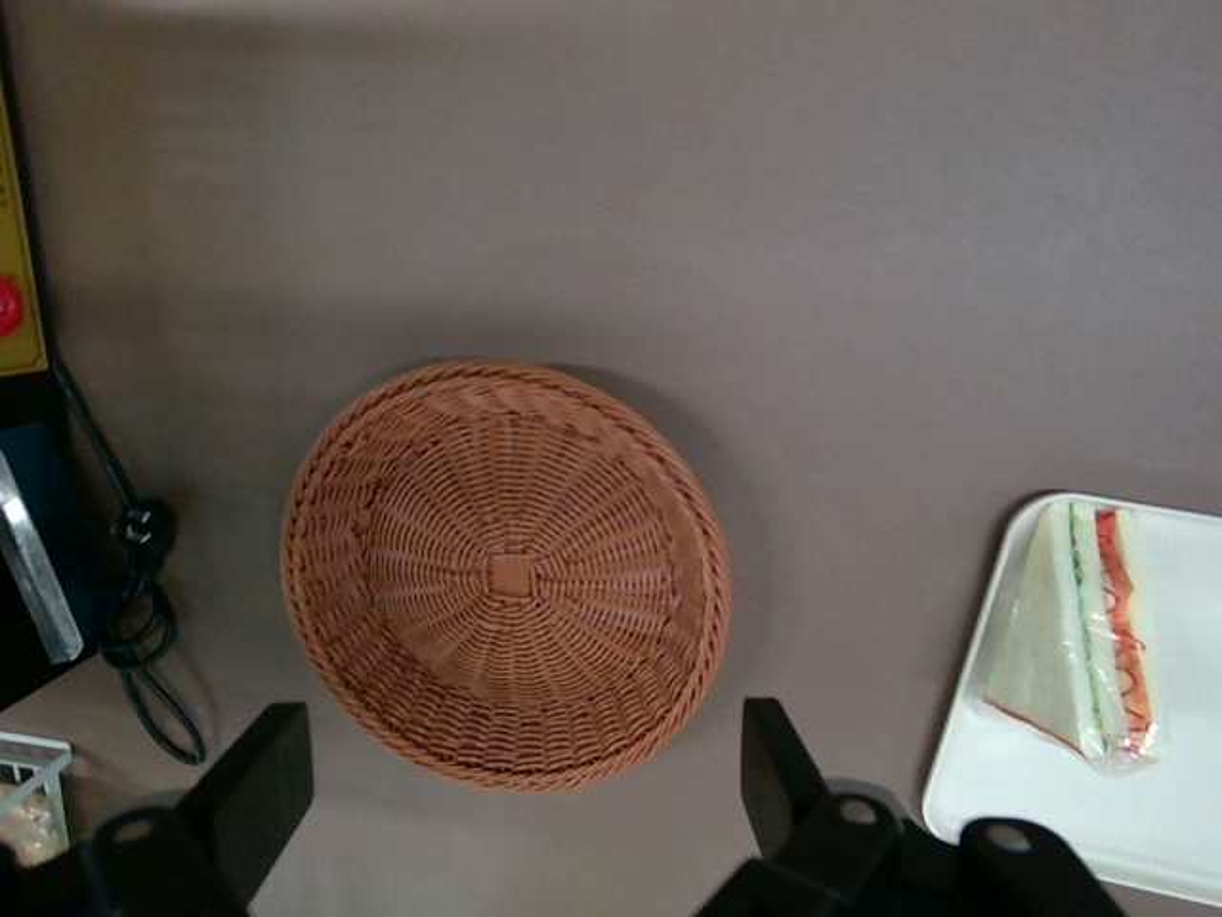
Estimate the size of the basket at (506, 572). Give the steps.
True size: about 28.9 cm
Edge pixels: (283, 575), (728, 575)
Size in the image = 728 - 283 = 445 px
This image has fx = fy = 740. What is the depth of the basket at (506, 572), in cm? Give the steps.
Depth = focal length * true size / size in the image = 740 * 28.9 / 445 = 48.1 cm
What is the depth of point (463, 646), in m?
0.525
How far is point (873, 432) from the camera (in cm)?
45.9
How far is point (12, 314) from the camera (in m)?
0.473
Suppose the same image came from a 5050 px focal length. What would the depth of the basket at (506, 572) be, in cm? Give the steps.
Depth = focal length * true size / size in the image = 5050 * 28.9 / 445 = 328.0 cm
